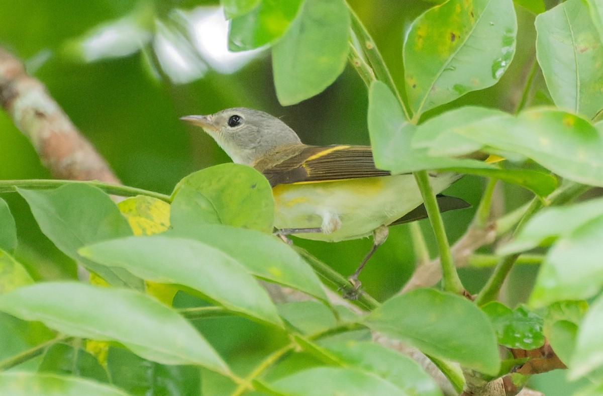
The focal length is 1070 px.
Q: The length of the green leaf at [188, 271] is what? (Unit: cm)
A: It measures roughly 6.5 cm.
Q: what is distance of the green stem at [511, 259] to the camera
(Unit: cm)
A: Looks like 40.8 cm.
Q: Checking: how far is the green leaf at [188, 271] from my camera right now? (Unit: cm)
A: I'd say 34.9 cm.
